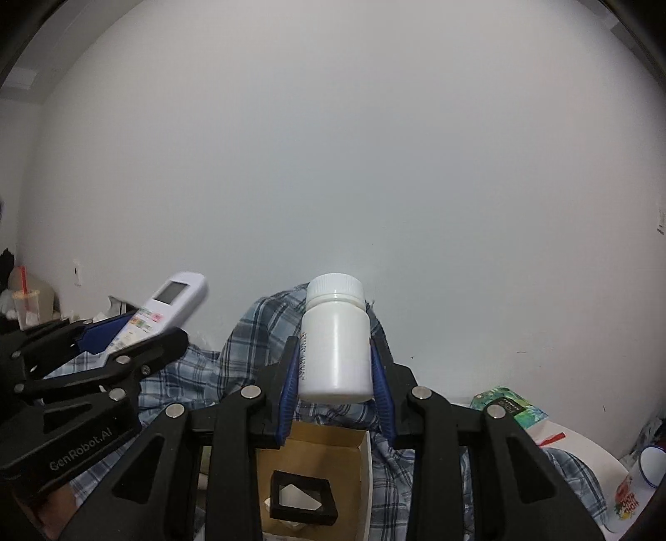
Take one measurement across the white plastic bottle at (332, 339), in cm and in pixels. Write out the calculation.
Real size ≈ 3.0 cm
Edges: (300, 339), (369, 339)
Size in the image = 369 - 300 = 69 px
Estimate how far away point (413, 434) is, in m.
0.063
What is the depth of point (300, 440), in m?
0.327
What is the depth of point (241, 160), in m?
0.453
